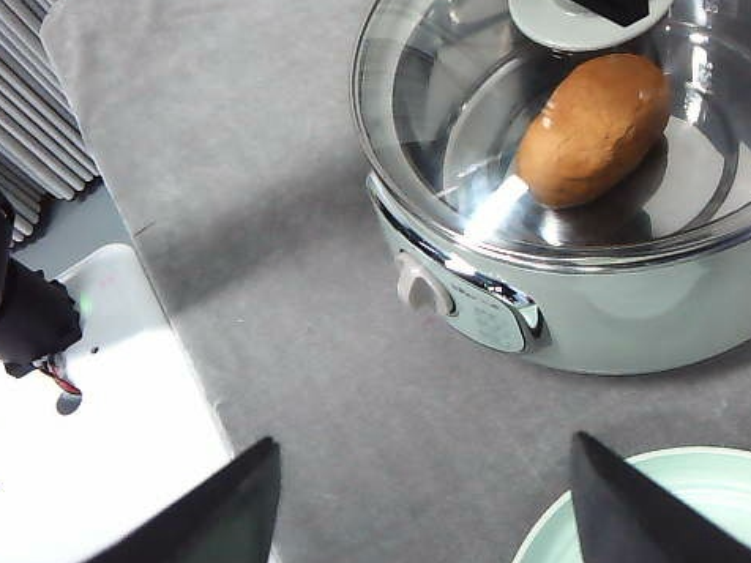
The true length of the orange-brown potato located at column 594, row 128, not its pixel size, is 8.8 centimeters.
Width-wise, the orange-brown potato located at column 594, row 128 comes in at 5.9 centimeters.
